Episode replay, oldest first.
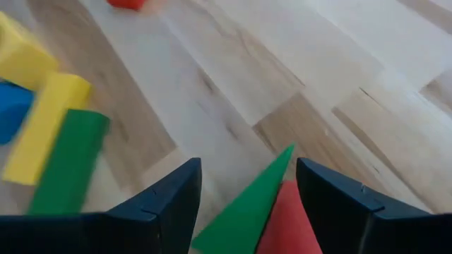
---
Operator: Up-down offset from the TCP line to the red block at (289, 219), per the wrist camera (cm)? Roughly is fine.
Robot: 3 cm down
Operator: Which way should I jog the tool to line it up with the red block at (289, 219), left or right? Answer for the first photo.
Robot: right
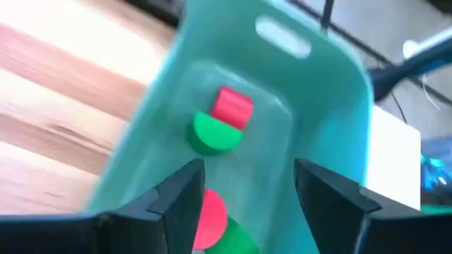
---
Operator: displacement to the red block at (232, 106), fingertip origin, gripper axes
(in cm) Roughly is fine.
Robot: 1 cm to the left, then 1 cm up, then 9 cm forward
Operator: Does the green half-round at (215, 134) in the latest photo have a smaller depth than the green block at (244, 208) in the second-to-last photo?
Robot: no
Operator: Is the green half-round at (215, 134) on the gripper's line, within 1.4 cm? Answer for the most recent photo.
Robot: no
